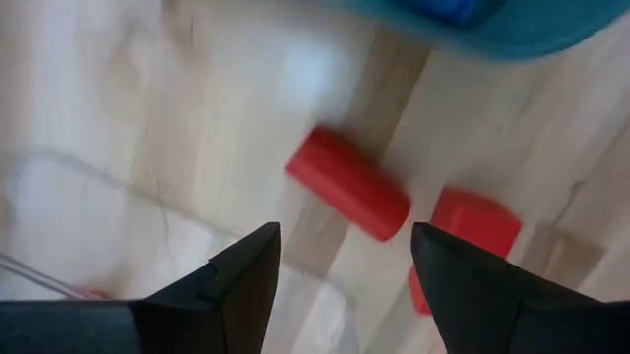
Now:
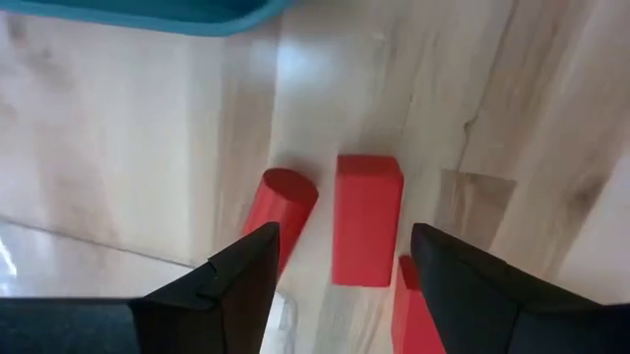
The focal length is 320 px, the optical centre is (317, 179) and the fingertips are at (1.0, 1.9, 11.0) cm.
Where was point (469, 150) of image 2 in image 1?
[571, 209]
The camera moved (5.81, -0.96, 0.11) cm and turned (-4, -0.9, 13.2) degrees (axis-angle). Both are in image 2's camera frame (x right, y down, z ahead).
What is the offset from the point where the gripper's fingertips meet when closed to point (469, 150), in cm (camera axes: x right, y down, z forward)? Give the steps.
Same point in image 1: (571, 209)
Lens distortion: small
Without the rotation = (571, 209) rotated by (4, 0.9, -13.2) degrees = (577, 127)
Shift in x = 577 − 469 = 108 px
Pixels from centre = 577 − 317 = 260 px
Depth = (focal length × move right − pixels from centre × move ahead) / shift = (320 × 5.81 − 260 × 0.11) / 108 = (1859.2 − 28.6) / 108 = 1830.6 / 108 = 16.9 cm
Right of the camera = (x − centre x) × depth / focal length = (469 − 317) × 16.9 / 320 = 8.0 cm
Down from the camera = (y − centre y) × depth / focal length = (150 − 179) × 16.9 / 320 = -1.5 cm
From the fingertips = (right, down, depth) − fingertips = (8.0, -1.5, 16.9) − (1.0, 1.9, 11.0) = (7.0, -3.4, 5.9) cm
If I closed now, would that point be between the fingertips? no
